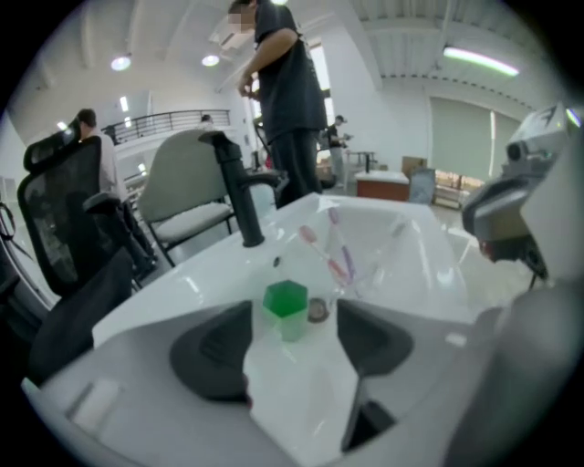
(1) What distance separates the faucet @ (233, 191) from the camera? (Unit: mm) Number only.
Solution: 205
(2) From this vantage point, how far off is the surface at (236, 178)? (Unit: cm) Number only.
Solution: 19.6
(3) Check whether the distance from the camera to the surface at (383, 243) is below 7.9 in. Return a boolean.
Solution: false
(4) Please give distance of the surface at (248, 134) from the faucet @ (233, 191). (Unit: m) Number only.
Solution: 5.878
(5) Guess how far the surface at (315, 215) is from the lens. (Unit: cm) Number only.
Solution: 35.0
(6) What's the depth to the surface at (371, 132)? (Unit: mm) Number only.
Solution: 2625
